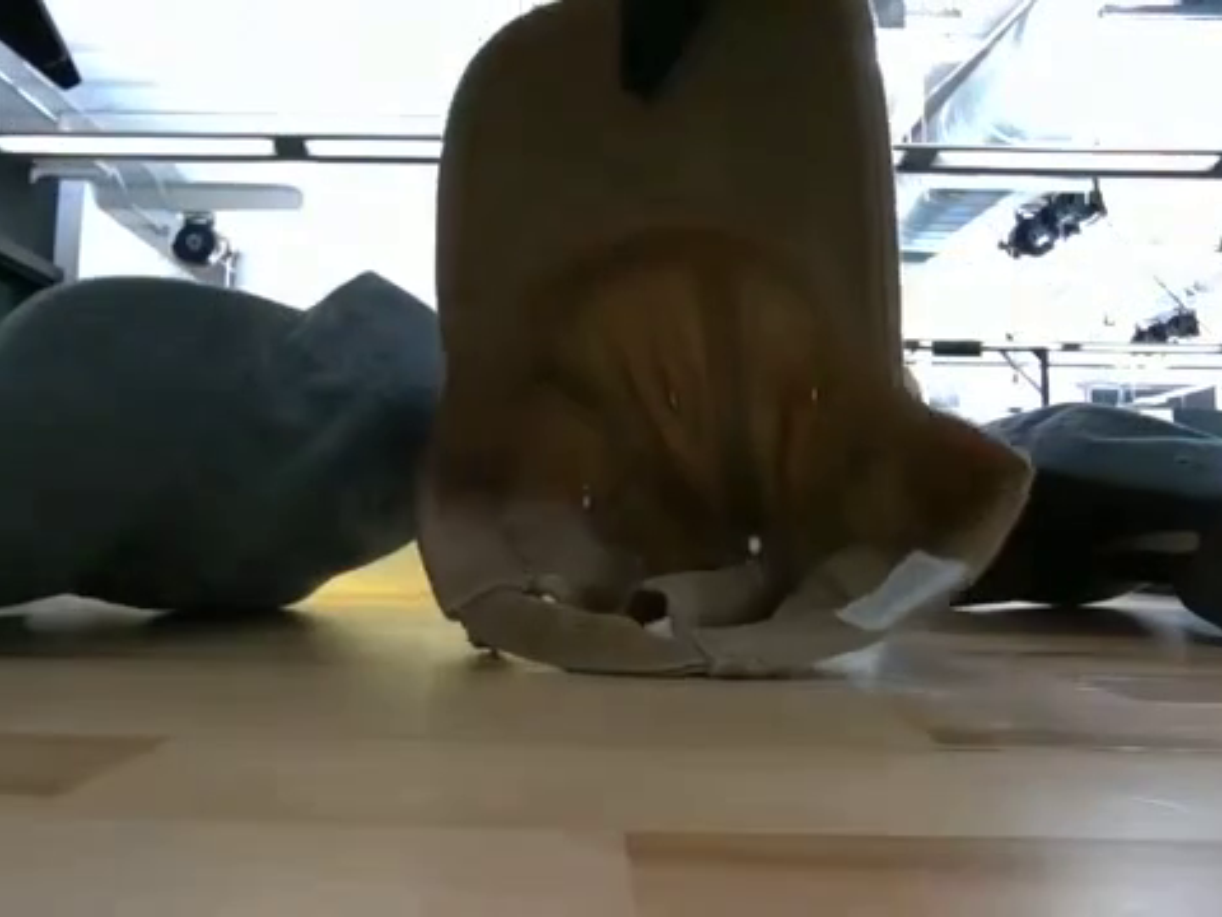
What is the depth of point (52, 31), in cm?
37.1
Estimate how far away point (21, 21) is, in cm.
36.4
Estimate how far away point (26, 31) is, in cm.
36.6
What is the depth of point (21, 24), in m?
0.364
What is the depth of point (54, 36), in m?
0.372
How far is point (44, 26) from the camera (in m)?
0.369
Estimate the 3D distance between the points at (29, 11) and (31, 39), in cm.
1.1
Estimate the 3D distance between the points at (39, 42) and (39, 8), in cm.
1.3
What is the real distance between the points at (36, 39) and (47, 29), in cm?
0.6
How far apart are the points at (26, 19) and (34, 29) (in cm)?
0.4
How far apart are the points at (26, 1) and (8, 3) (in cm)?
0.7
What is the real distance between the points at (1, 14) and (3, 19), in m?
0.002
